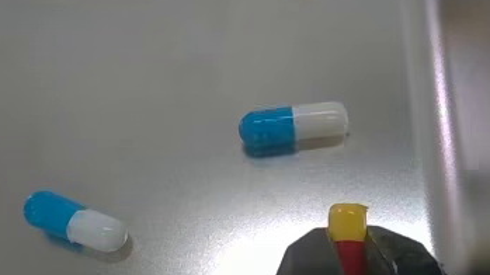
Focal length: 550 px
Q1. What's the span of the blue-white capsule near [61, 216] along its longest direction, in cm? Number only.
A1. 2.1

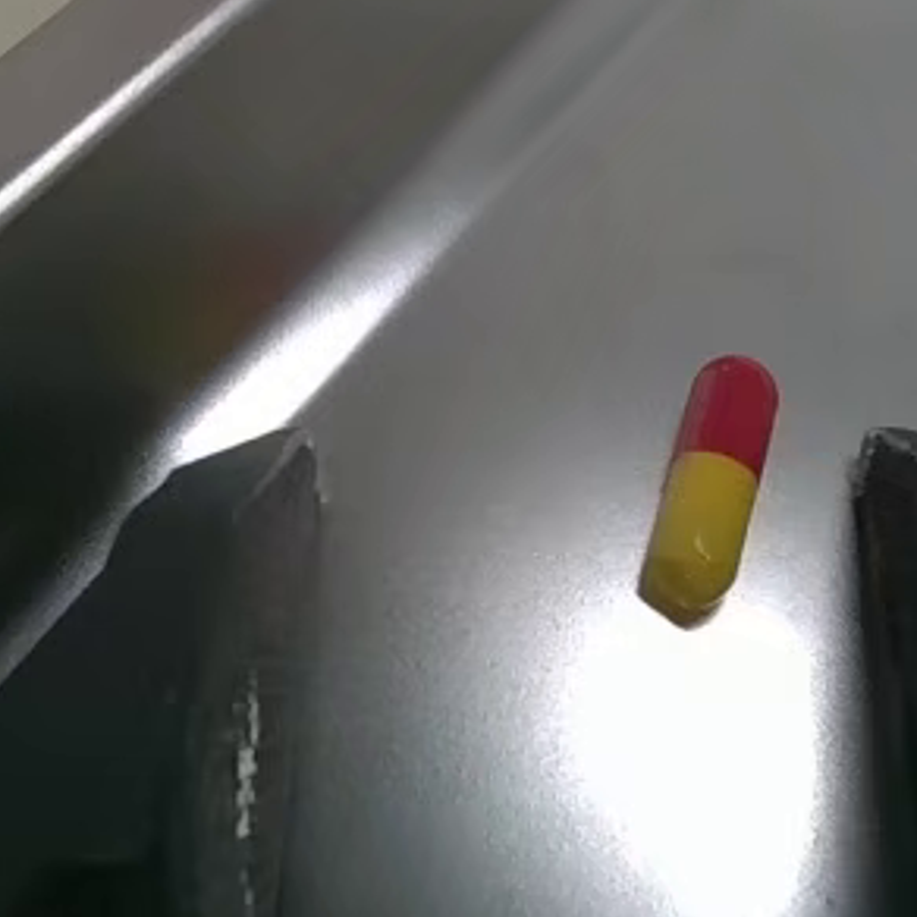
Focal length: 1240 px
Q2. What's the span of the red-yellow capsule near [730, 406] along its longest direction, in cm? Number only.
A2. 2.3

